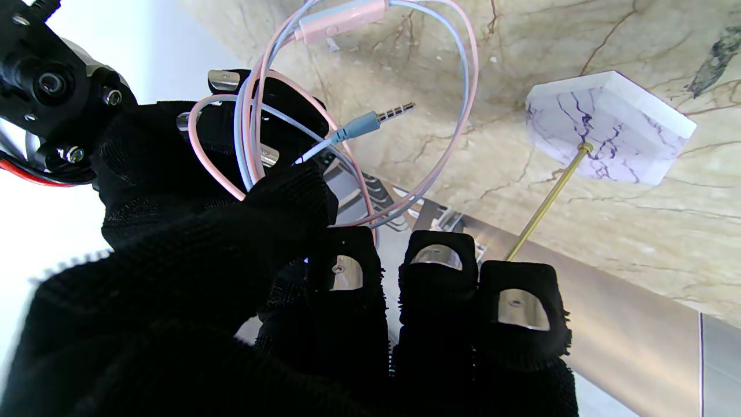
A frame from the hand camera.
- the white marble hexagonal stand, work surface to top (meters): 0.016
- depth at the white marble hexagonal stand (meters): 0.177
